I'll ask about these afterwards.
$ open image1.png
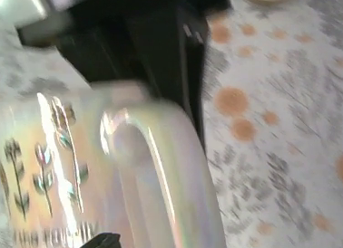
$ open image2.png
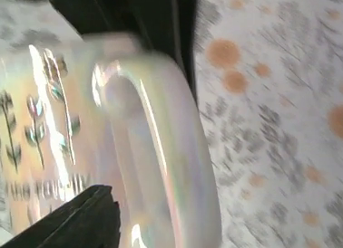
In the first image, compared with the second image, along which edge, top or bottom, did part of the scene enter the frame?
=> top
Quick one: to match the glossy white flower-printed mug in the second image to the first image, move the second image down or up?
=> down
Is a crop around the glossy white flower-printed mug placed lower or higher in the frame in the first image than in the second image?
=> lower
